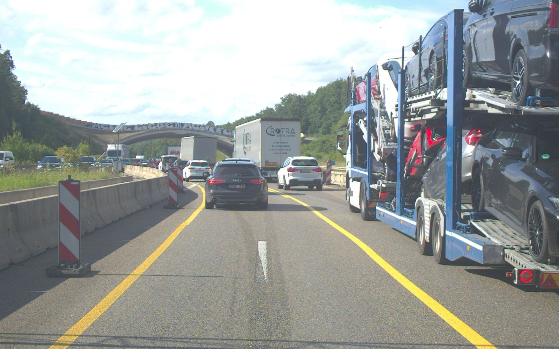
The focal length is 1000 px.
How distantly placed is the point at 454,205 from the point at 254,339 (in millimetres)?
6611

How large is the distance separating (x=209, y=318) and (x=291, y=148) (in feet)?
174

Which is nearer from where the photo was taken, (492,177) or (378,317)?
(378,317)

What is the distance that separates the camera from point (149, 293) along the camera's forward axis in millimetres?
11180

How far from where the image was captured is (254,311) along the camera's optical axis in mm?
9861

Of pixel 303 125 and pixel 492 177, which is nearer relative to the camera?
pixel 492 177

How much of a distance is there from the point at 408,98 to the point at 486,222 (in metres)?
9.32

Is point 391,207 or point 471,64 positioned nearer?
point 471,64

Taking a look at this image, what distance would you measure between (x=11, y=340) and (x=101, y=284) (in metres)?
3.85

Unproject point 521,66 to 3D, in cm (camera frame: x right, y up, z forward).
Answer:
(312, 133, 1276)

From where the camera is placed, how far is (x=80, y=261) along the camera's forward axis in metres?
12.8

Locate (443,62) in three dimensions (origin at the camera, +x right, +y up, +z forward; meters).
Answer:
(2.77, 1.80, 16.62)

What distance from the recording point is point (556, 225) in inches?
392

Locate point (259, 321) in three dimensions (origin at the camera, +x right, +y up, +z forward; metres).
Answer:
(-0.17, -1.40, 9.32)

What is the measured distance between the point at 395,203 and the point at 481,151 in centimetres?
939

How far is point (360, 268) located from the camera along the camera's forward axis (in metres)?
13.8

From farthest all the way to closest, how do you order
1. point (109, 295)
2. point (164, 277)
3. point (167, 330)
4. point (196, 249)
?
point (196, 249) → point (164, 277) → point (109, 295) → point (167, 330)

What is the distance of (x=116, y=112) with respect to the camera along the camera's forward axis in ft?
42.2

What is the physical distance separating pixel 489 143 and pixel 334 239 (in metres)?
4.93

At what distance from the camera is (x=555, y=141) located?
37.4 ft

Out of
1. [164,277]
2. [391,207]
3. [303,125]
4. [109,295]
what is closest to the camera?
[109,295]

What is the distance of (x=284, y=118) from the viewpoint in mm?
62114

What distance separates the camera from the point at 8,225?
13673 mm
